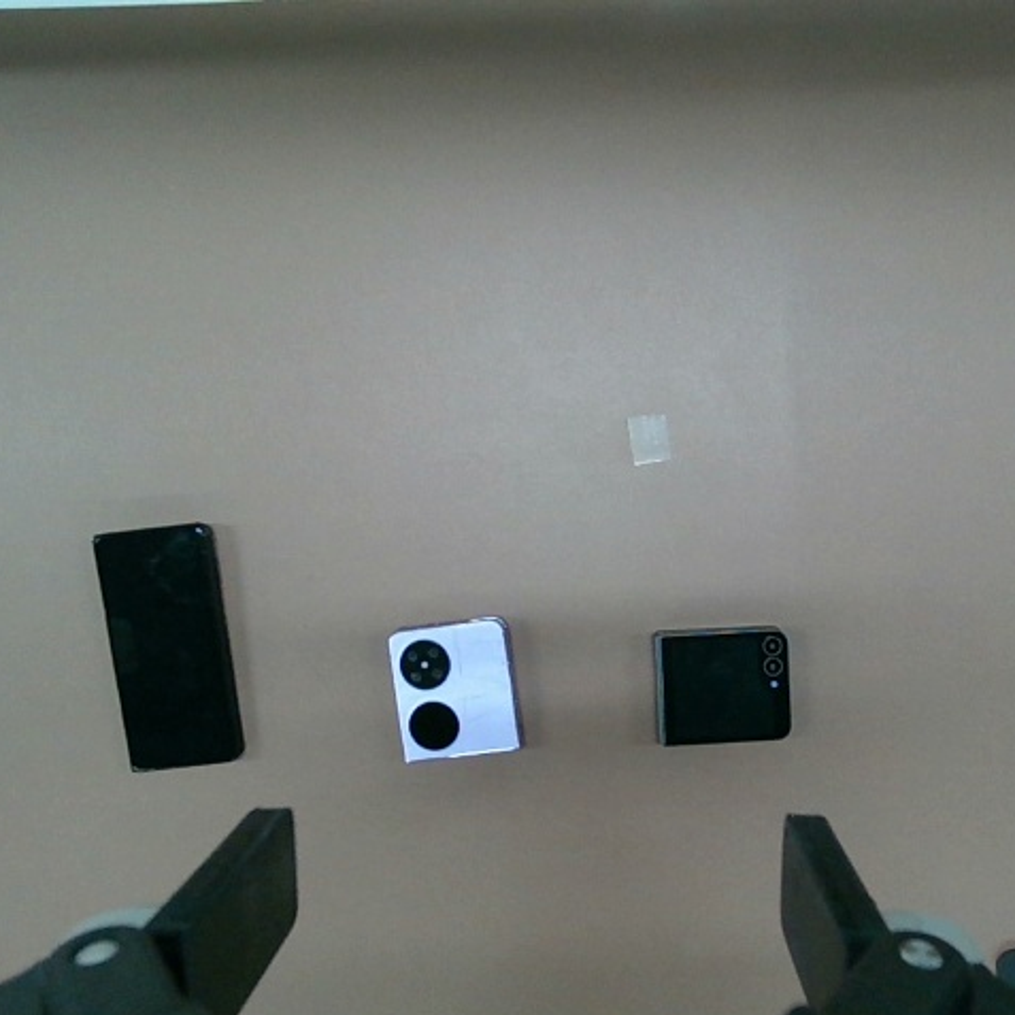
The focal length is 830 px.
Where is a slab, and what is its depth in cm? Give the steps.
Position in the image: (169, 645)
Edge pixels: (152, 528), (187, 766)
Apparent size = √((187 − 152)² + (766 − 528)²) = 241 px
Real size ≈ 15.5 cm
Distance from the camera = focal length × real size / apparent size = 830 × 15.5 / 241 = 53.4 cm
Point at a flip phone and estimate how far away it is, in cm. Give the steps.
Position in the image: (720, 686)
Edge pixels: (657, 689), (791, 683)
Apparent size = √((791 − 657)² + (689 − 683)²) = 134 px
Real size ≈ 8.4 cm
Distance from the camera = focal length × real size / apparent size = 830 × 8.4 / 134 = 52.0 cm
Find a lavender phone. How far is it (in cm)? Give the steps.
Position in the image: (456, 690)
Edge pixels: (446, 624), (462, 755)
Apparent size = √((462 − 446)² + (755 − 624)²) = 132 px
Real size ≈ 8.4 cm
Distance from the camera = focal length × real size / apparent size = 830 × 8.4 / 132 = 52.8 cm
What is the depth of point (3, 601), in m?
0.536
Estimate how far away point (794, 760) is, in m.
0.534
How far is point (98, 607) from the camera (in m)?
0.535
